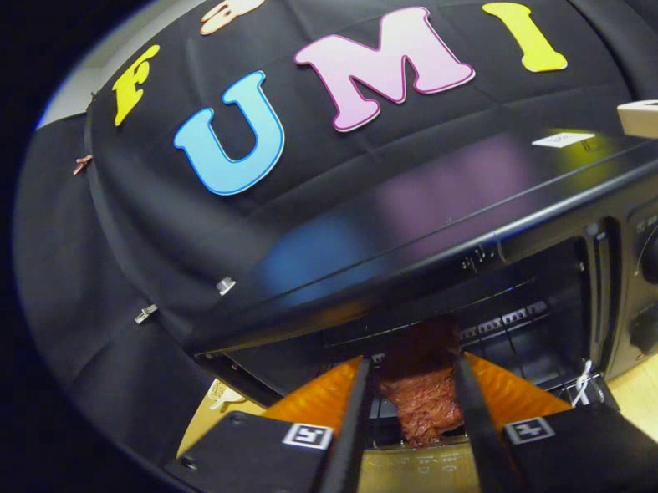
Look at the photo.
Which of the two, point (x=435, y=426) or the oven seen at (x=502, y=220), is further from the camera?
Point (x=435, y=426)
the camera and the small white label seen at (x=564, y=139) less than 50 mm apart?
Nope
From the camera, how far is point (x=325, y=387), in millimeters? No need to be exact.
About 111 mm
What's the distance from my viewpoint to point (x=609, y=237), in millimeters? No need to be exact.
About 61 mm
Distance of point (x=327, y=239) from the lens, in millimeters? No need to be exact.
About 188 mm
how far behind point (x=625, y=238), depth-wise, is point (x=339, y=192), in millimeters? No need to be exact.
About 580 mm
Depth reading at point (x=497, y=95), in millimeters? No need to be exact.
About 451 mm
